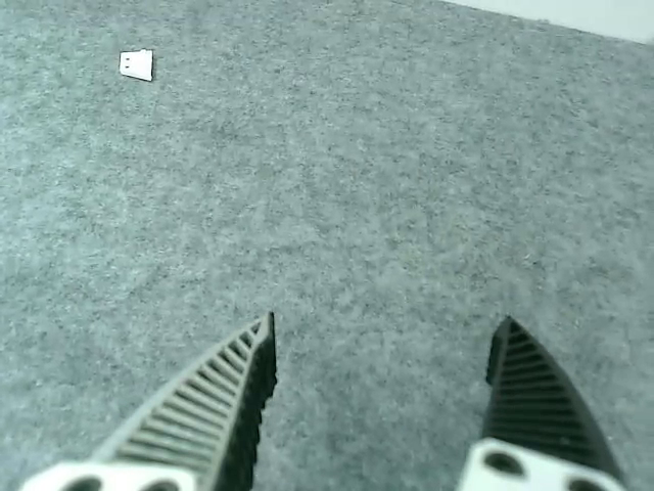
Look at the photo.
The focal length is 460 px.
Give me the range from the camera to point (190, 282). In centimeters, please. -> 18.5
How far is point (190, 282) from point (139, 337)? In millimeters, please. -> 27
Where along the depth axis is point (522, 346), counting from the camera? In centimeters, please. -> 10.8
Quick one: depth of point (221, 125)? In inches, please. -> 8.9
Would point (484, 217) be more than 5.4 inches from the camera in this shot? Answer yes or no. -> Yes
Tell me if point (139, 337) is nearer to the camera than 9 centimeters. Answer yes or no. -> No
